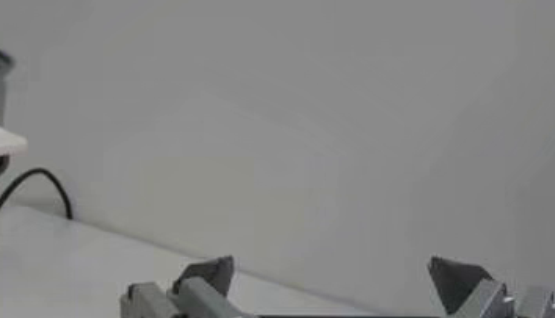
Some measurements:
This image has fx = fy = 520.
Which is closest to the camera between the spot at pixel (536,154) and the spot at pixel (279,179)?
the spot at pixel (536,154)
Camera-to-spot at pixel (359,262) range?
56.0 centimeters
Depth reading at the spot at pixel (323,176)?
55.4 centimeters
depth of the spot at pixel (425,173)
52.0 centimeters
